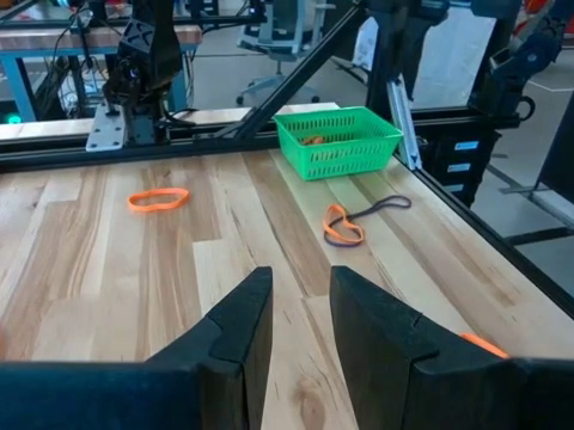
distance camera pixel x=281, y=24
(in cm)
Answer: The depth is 287.6 centimeters.
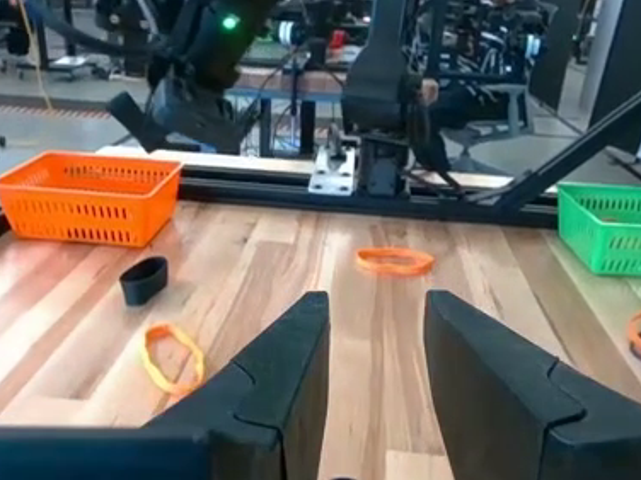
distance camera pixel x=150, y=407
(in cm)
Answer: The depth is 33.4 centimeters.
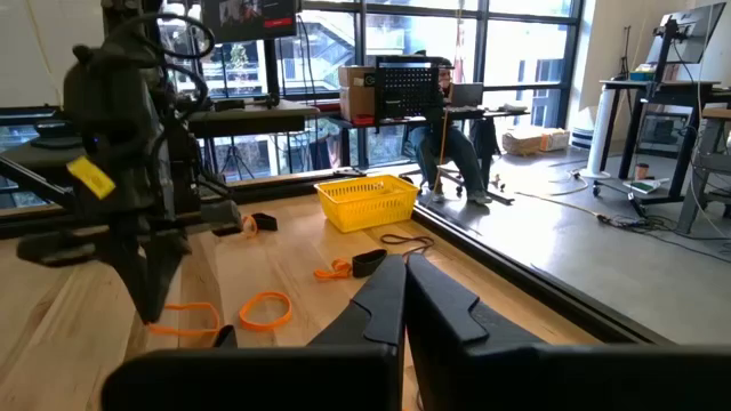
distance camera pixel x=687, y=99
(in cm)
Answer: The depth is 254.8 centimeters.
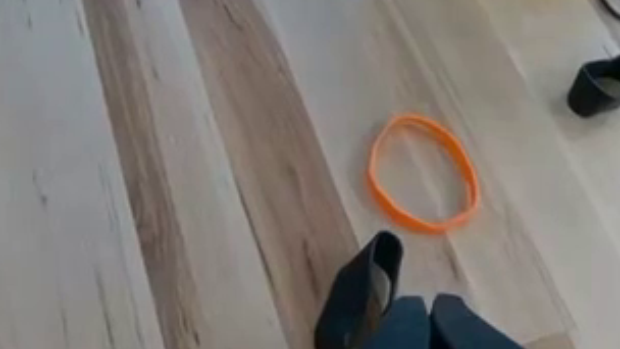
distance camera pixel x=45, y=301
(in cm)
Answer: The depth is 24.2 centimeters.
